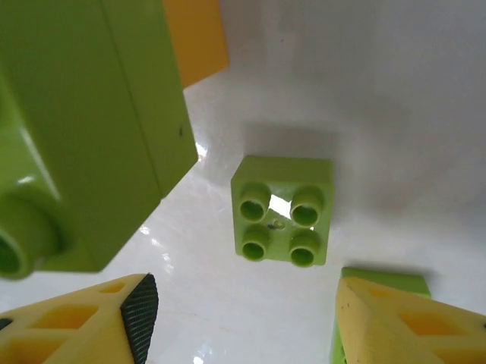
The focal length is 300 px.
The gripper should point straight at the orange block at (196, 38). How far must it move in each in-plane direction? Roughly is fine.
1 cm to the left, then 7 cm up

Quick one: lateral offset from the jaws to the square four-stud green brick at (283, 220)? Roughly is fine.
1 cm to the right

Up-down offset from the TCP line to the square four-stud green brick at (283, 220), per the wrist camera? Roughly is fine.
2 cm up

How far is the square four-stud green brick at (283, 220) beyond where the jaws currently end, along the gripper axis? Roughly is fine.
~1 cm

